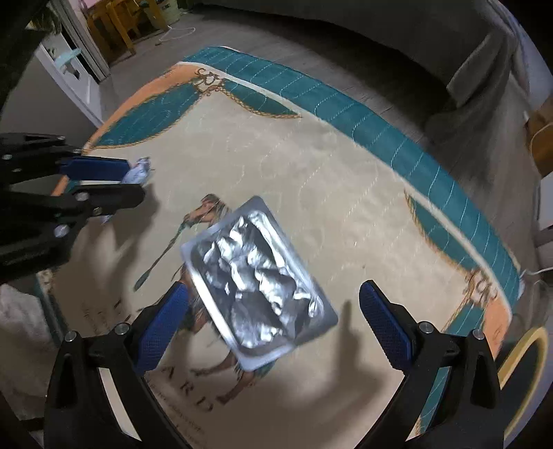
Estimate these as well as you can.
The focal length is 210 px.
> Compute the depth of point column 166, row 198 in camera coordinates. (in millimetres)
Depth: 148 mm.
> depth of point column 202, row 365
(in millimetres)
Maybe 113 mm.
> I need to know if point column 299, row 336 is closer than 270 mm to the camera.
yes
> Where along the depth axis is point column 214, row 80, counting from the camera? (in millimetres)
Point column 214, row 80 sits about 173 mm away.
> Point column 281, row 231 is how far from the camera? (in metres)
It's roughly 0.130 m from the lens.
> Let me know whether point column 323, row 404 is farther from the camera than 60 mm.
yes
